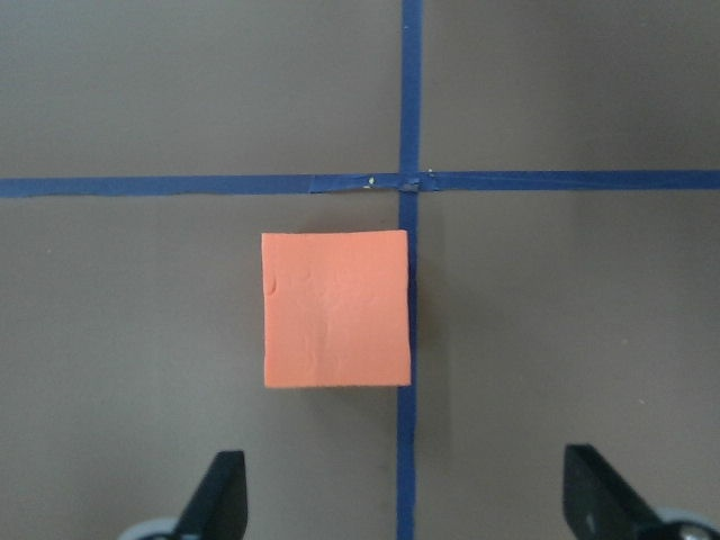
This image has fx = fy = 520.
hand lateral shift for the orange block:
2.4 centimetres left
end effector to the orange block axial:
6.2 centimetres
